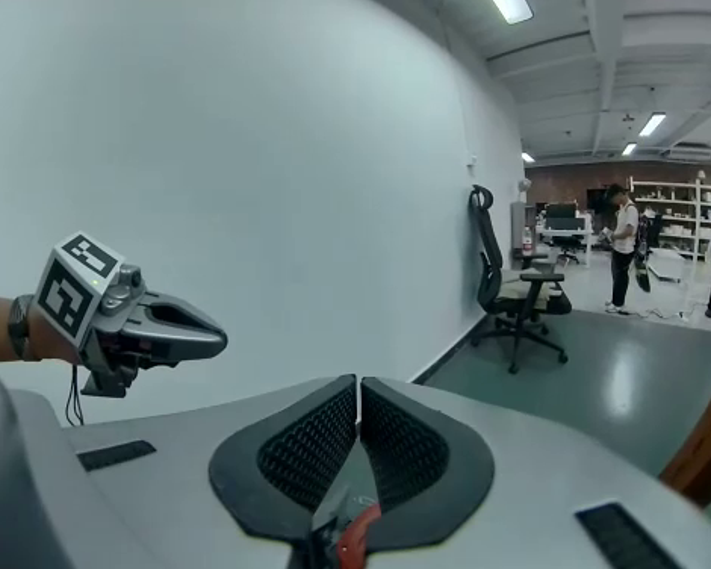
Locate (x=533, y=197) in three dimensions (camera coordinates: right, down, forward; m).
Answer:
(4.700, -2.216, 4.846)

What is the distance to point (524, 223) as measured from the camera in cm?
200.7

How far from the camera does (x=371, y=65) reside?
29.09 inches

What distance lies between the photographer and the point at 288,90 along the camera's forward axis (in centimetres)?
57.0

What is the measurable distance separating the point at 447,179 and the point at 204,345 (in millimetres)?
1367

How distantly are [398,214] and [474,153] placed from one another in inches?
39.92

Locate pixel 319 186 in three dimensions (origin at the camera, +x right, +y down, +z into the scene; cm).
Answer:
(-12.0, -32.4, 71.4)

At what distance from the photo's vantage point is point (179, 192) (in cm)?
46.7

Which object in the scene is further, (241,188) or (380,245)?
(380,245)

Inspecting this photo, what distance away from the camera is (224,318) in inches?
23.74

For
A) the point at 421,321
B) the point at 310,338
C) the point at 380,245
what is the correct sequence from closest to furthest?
1. the point at 310,338
2. the point at 380,245
3. the point at 421,321

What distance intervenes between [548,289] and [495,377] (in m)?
0.622

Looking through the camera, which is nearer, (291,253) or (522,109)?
(291,253)

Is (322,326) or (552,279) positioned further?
(552,279)

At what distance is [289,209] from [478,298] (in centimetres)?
135.4

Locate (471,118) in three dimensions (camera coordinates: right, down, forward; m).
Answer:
(0.859, -1.209, 1.326)

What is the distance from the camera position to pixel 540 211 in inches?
173.08

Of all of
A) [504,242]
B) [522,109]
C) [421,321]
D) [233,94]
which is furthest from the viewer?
[522,109]

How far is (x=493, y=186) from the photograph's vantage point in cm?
167.7

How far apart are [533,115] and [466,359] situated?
4.088 m

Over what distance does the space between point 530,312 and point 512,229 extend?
140.8 centimetres

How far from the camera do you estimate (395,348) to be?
1104 millimetres

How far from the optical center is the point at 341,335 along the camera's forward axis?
2.876 ft
